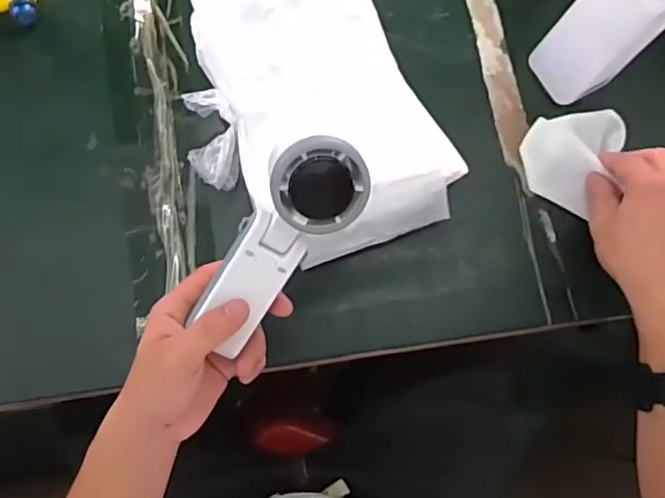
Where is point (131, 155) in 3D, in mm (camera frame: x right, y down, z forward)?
(-187, -87, 509)

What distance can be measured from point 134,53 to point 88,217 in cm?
20.7

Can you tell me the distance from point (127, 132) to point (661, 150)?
1.489 ft

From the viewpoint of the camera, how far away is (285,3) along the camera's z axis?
0.481m

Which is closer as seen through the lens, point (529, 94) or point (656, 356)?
point (656, 356)

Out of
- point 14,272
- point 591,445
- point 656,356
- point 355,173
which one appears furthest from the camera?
point 591,445

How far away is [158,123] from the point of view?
51.2 centimetres

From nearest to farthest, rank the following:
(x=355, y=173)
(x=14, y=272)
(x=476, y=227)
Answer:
(x=355, y=173)
(x=476, y=227)
(x=14, y=272)

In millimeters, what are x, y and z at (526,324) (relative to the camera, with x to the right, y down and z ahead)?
(161, 63, 497)

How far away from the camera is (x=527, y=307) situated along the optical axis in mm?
500

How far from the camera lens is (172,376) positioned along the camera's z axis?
349 mm

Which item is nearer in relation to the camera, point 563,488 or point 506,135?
point 506,135

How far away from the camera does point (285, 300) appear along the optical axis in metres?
0.384

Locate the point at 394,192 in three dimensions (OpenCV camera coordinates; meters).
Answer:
(0.048, -0.045, 0.458)

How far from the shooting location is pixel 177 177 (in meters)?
0.496

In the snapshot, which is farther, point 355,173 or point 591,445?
point 591,445

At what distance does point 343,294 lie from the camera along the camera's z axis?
1.593 ft

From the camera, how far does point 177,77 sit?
1.695 ft

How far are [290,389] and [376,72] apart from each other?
2.256 feet

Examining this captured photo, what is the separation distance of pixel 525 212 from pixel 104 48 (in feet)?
1.386

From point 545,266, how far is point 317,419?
0.635m

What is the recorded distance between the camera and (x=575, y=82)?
506mm

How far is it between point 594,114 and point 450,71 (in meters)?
0.131
